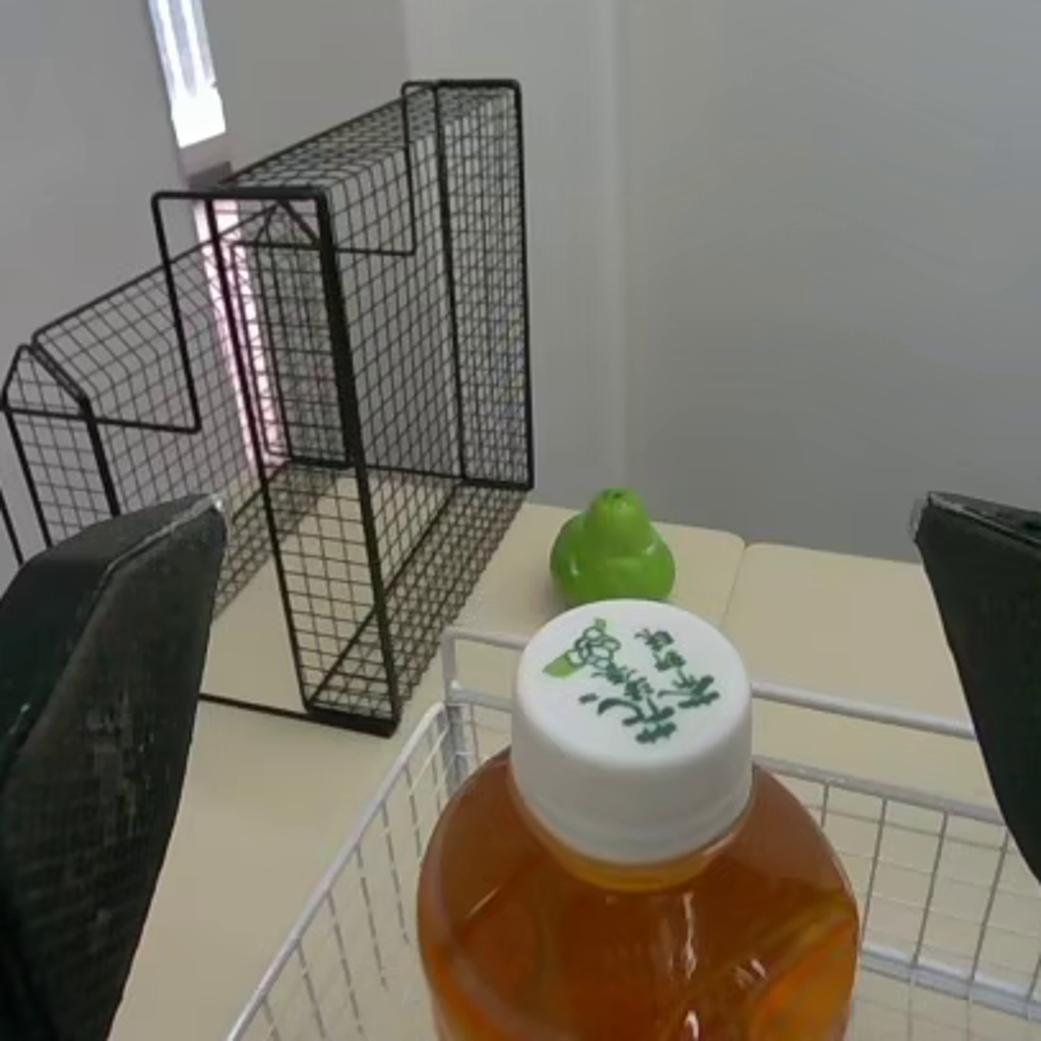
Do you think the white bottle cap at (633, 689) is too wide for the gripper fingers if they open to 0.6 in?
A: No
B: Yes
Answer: B
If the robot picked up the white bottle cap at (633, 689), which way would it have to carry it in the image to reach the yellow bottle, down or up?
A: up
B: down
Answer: B
